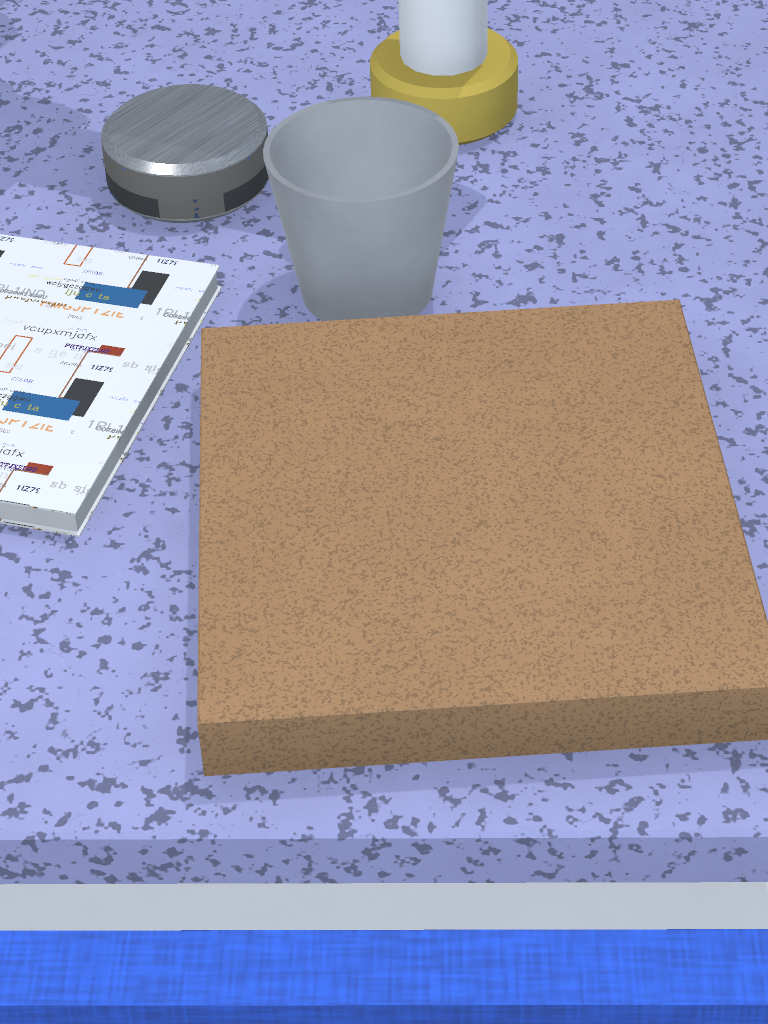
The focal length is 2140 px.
Q: Check whether pixel (191, 665) lies at a greater depth than the can at (185, 153). Answer in JSON.
A: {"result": false}
Q: Camera distance of pixel (313, 279)? Answer in cm. Answer in JSON.
A: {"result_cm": 99.8}
Q: i need the depth for the cup at (363, 235)
Answer in cm. Answer in JSON.
A: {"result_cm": 96.4}
